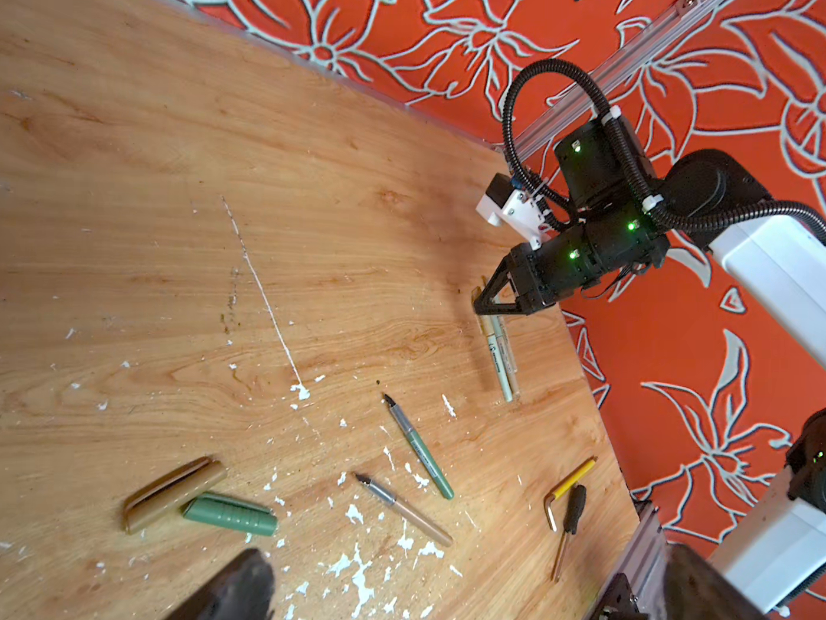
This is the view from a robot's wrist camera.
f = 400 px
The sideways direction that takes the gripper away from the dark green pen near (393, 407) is right.
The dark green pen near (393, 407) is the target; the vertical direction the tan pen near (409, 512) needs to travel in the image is up.
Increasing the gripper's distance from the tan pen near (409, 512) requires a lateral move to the right.
